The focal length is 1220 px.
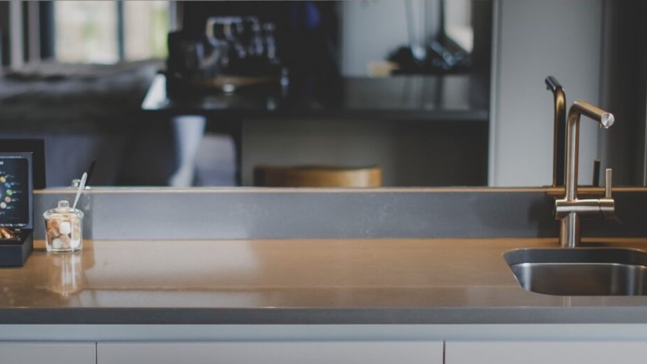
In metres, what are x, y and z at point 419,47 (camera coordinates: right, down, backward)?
(0.23, -0.33, -2.96)

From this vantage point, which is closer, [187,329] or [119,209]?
[187,329]

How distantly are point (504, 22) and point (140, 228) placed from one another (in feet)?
3.36

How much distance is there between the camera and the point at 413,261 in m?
2.79

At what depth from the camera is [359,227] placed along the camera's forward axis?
299cm

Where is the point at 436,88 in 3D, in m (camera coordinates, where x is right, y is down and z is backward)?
(0.27, -0.23, -2.98)

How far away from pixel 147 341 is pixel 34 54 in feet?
2.82

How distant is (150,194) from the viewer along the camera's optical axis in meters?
2.95

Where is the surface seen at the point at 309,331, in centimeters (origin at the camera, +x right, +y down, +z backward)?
(-3, 30, -245)

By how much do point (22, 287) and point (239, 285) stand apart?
459mm

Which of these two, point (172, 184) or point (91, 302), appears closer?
point (91, 302)

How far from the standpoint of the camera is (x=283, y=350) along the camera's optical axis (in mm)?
2437

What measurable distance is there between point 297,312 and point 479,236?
2.44ft

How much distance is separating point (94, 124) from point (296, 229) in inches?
22.0

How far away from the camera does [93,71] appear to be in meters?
2.94

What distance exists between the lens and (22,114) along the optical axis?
294 cm

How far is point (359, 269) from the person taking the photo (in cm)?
271

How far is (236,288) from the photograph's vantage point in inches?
100

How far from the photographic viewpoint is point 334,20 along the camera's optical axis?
2.95 meters

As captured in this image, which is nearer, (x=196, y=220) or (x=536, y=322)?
(x=536, y=322)

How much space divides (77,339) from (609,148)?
141 cm
